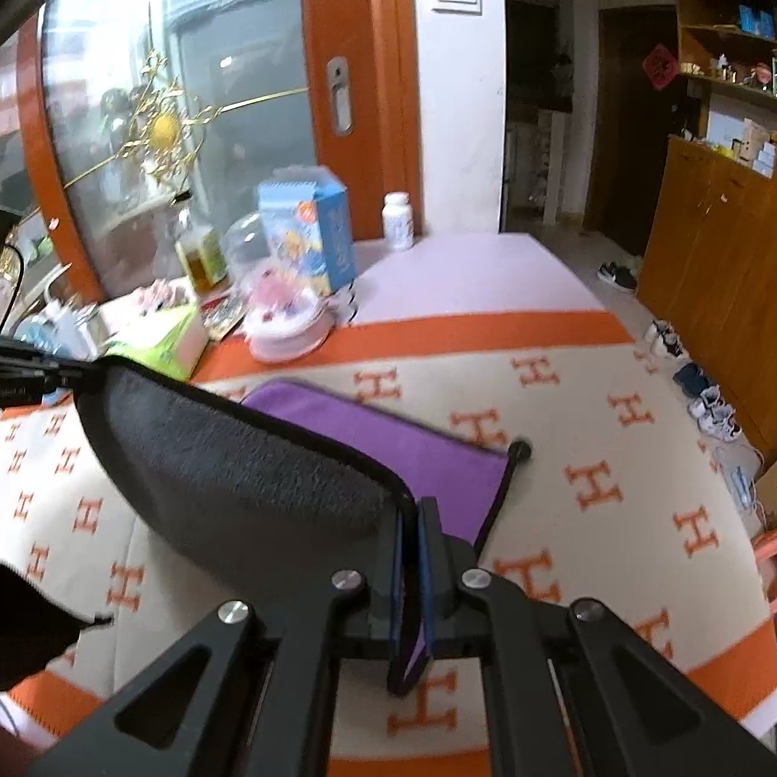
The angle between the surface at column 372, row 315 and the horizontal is 0°.
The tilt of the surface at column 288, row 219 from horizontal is 87°.
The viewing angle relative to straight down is 45°.
